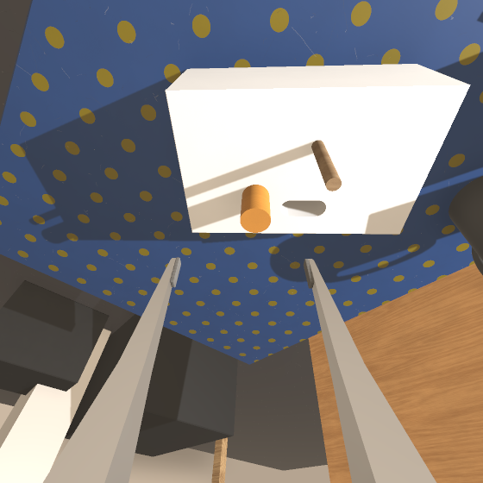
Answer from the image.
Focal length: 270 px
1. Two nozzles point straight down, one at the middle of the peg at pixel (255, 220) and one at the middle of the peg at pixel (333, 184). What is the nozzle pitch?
Roughly 64 millimetres.
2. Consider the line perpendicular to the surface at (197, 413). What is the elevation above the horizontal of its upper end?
Roughly 0°.
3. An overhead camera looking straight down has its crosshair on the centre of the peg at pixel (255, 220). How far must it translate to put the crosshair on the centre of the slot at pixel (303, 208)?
Roughly 44 millimetres.
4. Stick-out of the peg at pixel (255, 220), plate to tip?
Roughly 35 millimetres.
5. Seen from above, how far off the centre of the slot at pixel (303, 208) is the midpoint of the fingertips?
Roughly 58 millimetres.
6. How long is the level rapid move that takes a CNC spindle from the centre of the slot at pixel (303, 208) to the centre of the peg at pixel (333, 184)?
Roughly 57 millimetres.
